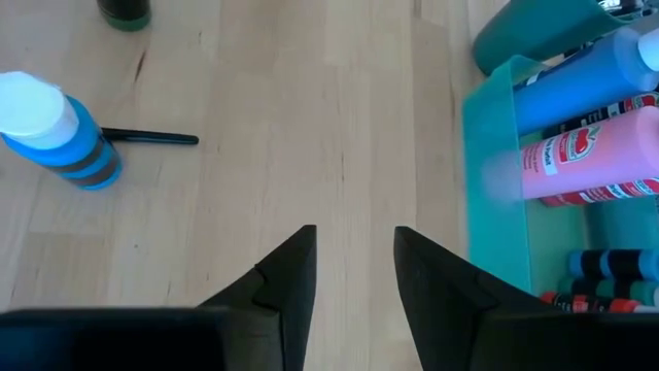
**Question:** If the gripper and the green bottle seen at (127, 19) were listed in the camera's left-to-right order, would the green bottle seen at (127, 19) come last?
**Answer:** no

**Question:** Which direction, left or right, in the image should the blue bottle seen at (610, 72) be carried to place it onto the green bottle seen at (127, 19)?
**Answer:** left

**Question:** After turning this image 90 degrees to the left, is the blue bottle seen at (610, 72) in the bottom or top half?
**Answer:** top

